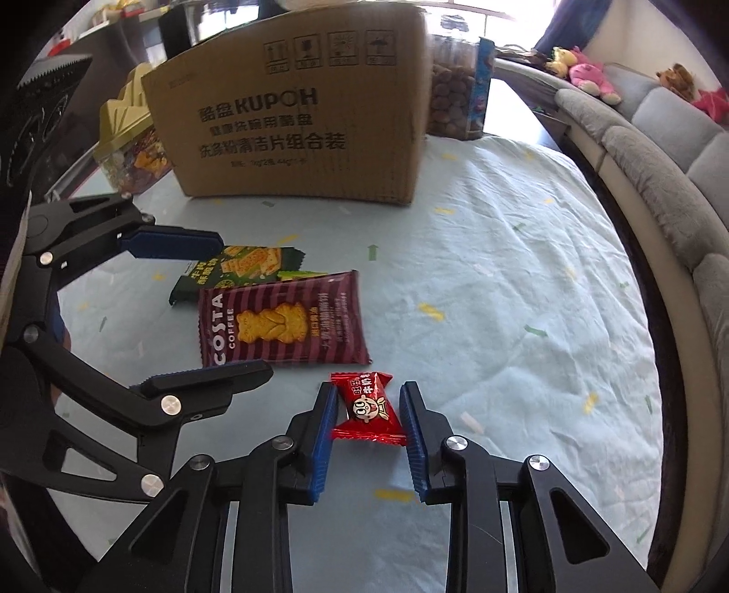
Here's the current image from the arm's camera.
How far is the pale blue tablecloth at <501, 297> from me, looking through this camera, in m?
That's 0.156 m.
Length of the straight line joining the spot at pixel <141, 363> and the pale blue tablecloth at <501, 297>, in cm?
About 23.6 cm, straight-line.
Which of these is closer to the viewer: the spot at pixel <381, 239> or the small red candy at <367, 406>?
Closer: the small red candy at <367, 406>
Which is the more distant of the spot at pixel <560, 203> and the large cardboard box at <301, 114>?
I'd go with the spot at pixel <560, 203>.
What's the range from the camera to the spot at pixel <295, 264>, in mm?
That's 174 mm.
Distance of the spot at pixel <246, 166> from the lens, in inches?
Close to 7.5 in.
